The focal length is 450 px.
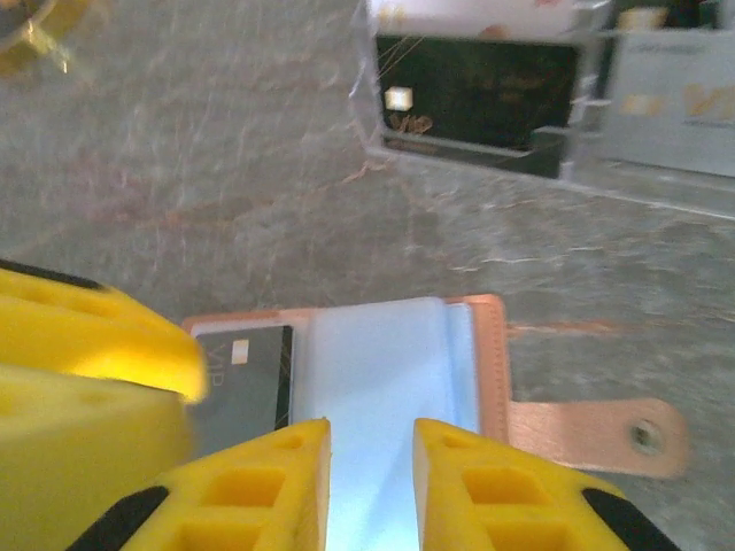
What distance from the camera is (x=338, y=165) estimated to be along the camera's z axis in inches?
9.30

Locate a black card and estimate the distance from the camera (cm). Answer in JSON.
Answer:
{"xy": [477, 93], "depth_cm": 18.3}

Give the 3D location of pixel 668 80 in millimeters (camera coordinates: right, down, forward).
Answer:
(101, -65, 151)

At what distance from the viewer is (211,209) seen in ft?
0.840

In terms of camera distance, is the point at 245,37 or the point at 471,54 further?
the point at 245,37

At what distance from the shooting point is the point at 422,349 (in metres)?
0.175

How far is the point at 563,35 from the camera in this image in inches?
6.34

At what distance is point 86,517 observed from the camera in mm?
66

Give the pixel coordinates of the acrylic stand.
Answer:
(487, 150)

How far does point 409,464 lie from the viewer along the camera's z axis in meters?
0.163

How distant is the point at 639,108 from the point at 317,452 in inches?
6.48

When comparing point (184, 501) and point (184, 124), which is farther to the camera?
point (184, 124)

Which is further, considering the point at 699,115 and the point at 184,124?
the point at 184,124

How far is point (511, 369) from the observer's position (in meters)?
0.173

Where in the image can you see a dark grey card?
[244,385]

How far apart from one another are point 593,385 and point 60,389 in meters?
0.160

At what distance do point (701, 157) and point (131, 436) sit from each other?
0.200 metres

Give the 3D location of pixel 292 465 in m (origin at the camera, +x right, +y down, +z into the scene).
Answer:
(-0.013, 0.031, 0.070)

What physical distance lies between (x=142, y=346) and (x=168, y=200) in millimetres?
192

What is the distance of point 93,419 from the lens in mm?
67
